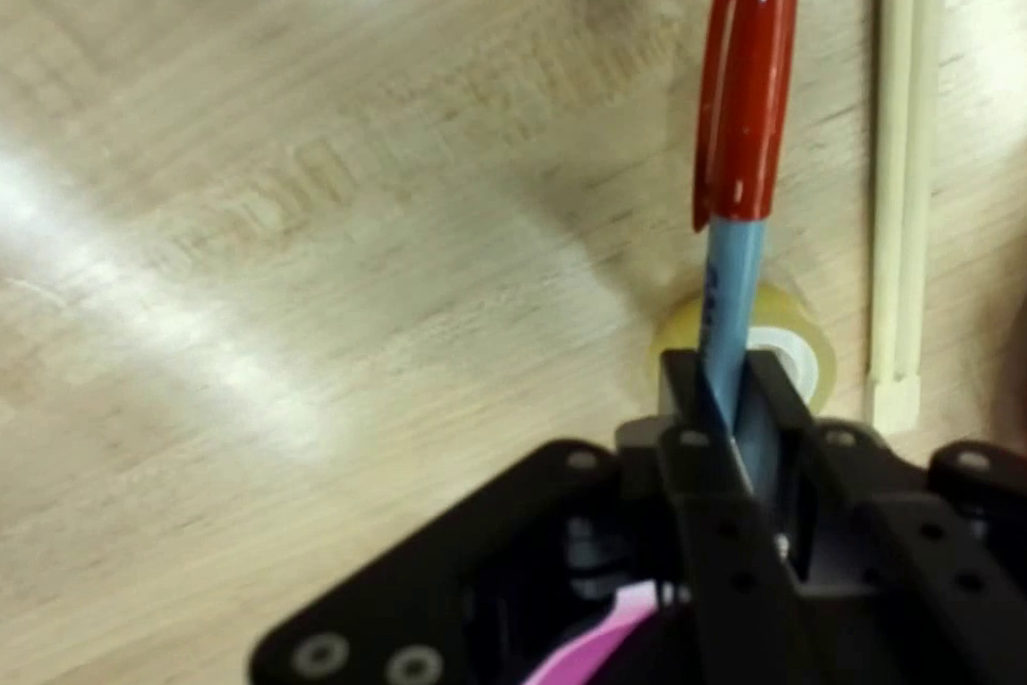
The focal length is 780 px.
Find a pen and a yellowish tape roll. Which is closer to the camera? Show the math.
Pen: pixel (748, 39), depth ≈ 13.0 cm
Yellowish tape roll: pixel (787, 332), depth ≈ 18.8 cm
Depths: 13.0 < 18.8
Closer: pen
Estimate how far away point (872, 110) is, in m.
0.175
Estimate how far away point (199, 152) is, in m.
0.160
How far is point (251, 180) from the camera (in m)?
0.165
